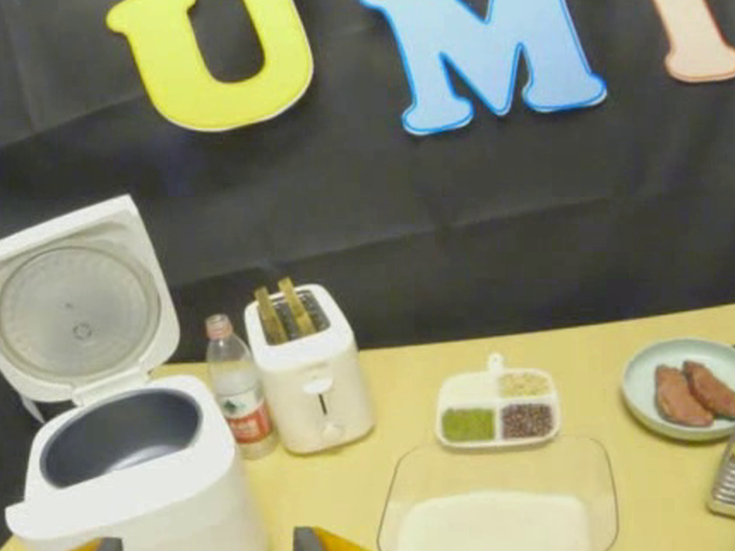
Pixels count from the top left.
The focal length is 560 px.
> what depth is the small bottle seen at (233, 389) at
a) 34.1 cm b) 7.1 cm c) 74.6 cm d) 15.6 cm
c)
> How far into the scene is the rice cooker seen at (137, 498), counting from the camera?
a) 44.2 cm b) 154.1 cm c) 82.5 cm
a)
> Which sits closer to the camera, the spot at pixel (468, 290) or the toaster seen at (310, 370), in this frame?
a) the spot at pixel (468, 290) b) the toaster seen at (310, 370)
b)
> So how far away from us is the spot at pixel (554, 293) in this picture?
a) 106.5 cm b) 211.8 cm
a)
